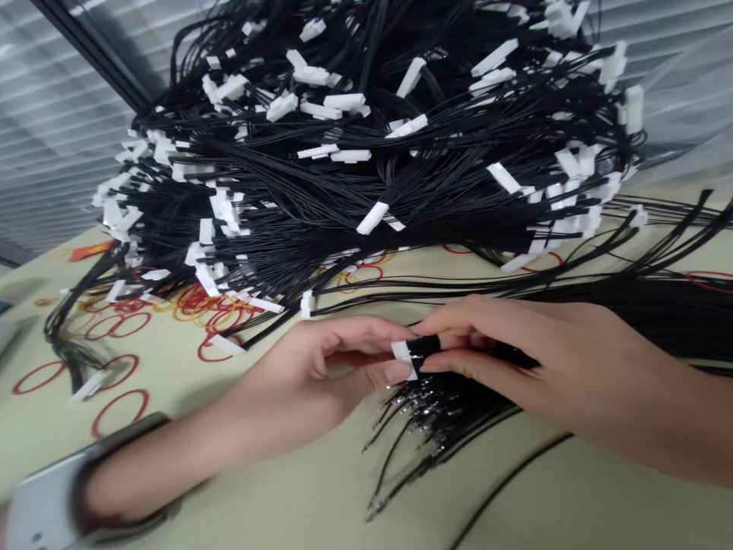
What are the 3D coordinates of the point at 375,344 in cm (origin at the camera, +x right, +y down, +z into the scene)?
(0.6, 5.9, 15.5)

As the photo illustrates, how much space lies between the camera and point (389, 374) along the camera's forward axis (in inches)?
5.14

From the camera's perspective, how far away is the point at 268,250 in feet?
0.669

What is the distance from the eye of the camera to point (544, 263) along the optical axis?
0.664ft

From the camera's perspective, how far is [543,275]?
0.635 feet

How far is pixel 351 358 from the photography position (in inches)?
6.36

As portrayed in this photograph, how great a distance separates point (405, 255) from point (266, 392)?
0.191m

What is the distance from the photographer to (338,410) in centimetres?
10.5

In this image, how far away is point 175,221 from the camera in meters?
0.279

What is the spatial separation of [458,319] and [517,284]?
12.7 centimetres

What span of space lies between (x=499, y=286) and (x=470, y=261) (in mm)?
43

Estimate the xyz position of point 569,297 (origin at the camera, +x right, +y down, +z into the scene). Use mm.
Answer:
(137, 20, 160)

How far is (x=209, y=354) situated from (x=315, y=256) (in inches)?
5.41

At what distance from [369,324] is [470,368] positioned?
5.7 centimetres

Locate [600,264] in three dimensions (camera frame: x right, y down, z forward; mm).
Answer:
(189, -12, 190)

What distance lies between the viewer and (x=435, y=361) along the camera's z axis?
125 mm

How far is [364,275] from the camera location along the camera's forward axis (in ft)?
0.782
